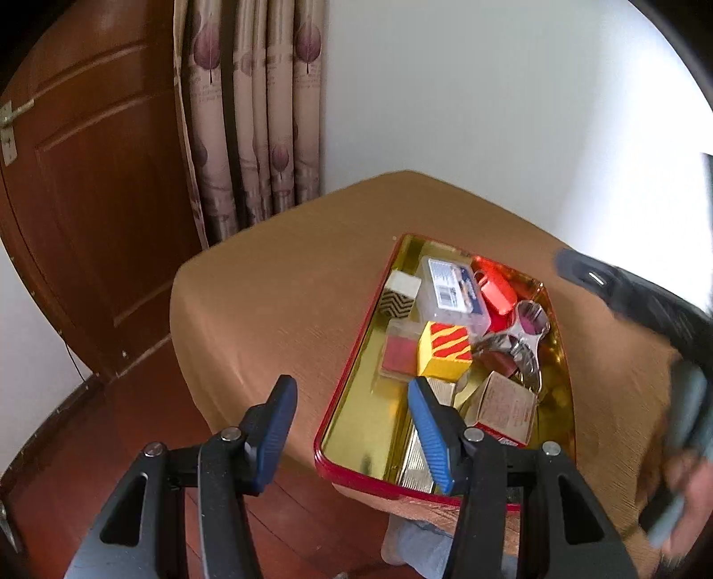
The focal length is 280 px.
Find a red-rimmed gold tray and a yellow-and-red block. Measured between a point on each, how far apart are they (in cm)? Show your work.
Red-rimmed gold tray: at (356, 401), depth ≈ 19.4 cm
Yellow-and-red block: at (445, 352), depth ≈ 16.5 cm
Difference across the image ≈ 6.9 cm
Depth difference = 19.4 - 16.5 = 2.9 cm
Distance = √(difference across the image² + depth difference²) = √(6.9² + 2.9²) = 7.5 cm
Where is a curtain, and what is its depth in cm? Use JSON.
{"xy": [254, 124], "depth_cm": 57.9}
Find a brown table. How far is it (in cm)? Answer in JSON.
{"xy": [285, 307], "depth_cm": 26.4}
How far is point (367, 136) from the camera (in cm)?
65.7
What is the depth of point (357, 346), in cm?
17.2
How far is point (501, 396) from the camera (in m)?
0.153
